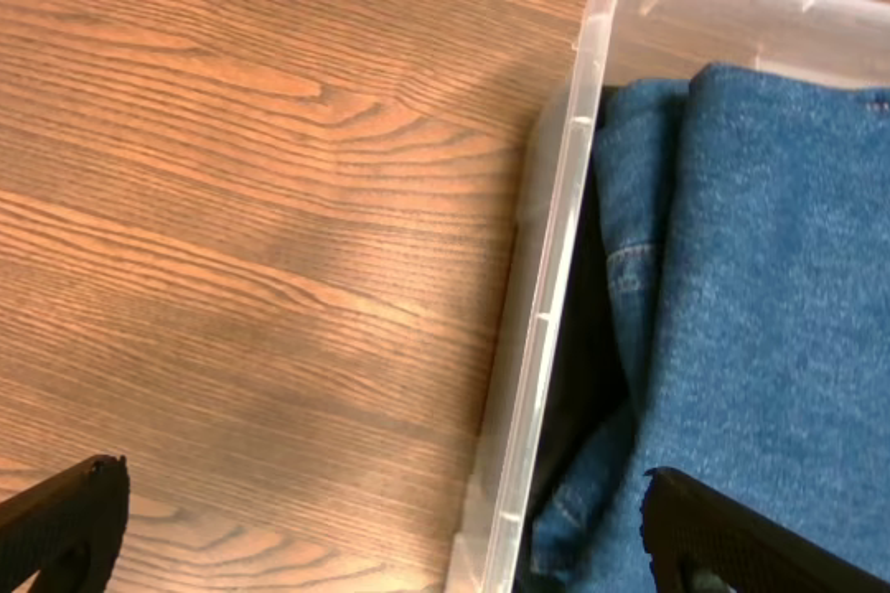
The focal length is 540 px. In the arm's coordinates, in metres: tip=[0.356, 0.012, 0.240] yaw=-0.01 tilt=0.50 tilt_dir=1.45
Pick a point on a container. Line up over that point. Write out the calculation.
Container: at (829, 42)
Spot straight below the gripper: (357, 364)
Gap right in the image ≈ 0.212 m
Gap up in the image ≈ 0.159 m
Image right, in the arm's axes = (cos(yaw), sin(yaw)) = (cos(-0.01), sin(-0.01)) = (1.000, -0.010)
Image up, in the arm's axes = (-sin(yaw), cos(yaw)) = (0.010, 1.000)
Move = gap right * image right + gap up * image up = 0.212 * (1.000, -0.010) + 0.159 * (0.010, 1.000) = (0.214, 0.157) m
Target = tip + move = (0.356, 0.012) + (0.214, 0.157) = (0.570, 0.169) m
Length of the move = sqrt(0.214^2 + 0.157^2) = 0.265 m
Lined up already (within 0.02 m)? 0.265 >= 0.02, so no
